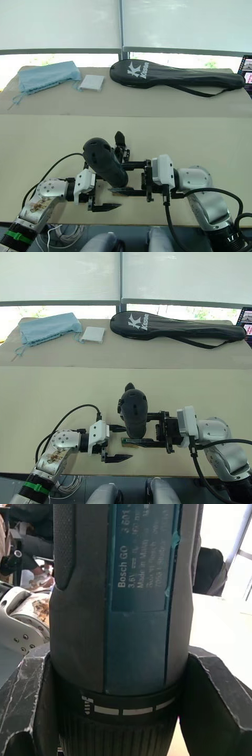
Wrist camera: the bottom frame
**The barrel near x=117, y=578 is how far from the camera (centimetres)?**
6.2

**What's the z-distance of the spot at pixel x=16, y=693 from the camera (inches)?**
2.5

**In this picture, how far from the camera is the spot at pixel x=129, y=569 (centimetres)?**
6.2

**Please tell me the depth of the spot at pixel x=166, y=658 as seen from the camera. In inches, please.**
2.8

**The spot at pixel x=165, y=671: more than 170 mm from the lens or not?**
No

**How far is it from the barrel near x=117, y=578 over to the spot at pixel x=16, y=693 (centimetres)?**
3.5

